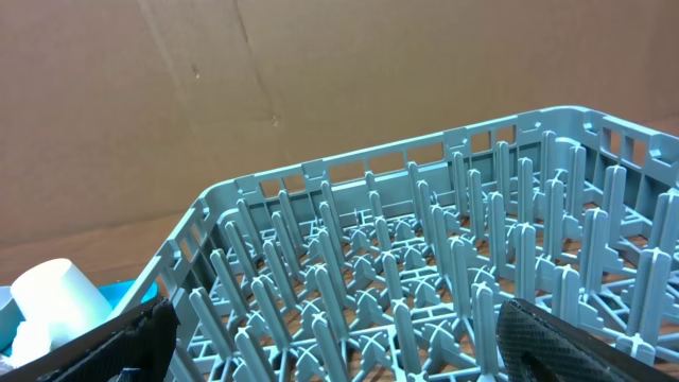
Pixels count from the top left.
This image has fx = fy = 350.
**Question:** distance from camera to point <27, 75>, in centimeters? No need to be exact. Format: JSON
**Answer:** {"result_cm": 58}

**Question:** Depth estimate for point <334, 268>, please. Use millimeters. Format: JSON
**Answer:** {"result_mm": 341}

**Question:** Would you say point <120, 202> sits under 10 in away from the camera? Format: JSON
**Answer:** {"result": false}

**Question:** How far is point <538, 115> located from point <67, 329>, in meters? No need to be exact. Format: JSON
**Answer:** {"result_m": 0.60}

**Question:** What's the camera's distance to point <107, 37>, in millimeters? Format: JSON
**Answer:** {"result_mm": 543}

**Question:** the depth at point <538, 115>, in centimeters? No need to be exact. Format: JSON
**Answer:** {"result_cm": 43}

